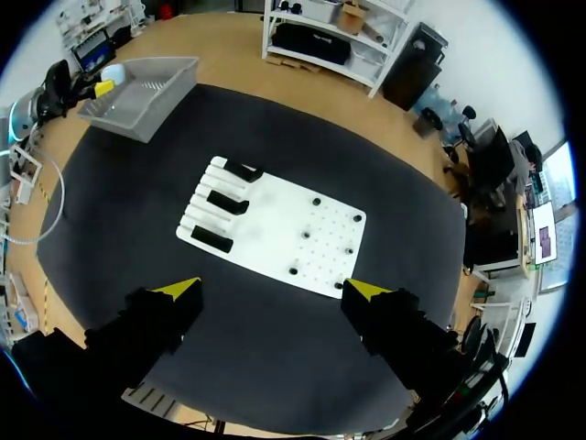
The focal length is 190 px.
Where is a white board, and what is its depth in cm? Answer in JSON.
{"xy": [296, 242], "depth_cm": 30.6}
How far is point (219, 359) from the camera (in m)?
0.245
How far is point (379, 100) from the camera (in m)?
1.499
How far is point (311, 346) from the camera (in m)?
0.268
